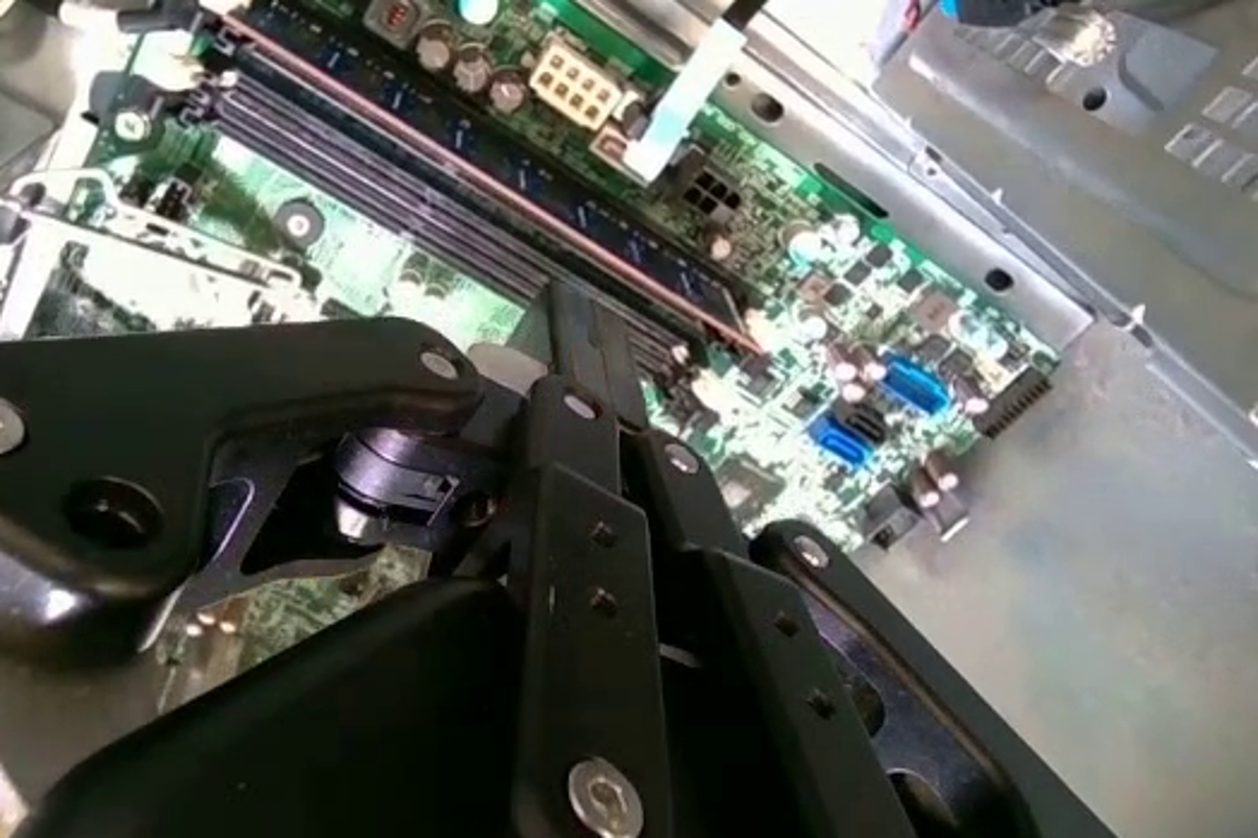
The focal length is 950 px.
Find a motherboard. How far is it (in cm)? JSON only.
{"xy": [382, 114], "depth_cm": 19.1}
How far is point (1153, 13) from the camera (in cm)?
15.3
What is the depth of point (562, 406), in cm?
12.1
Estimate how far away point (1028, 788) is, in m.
0.09
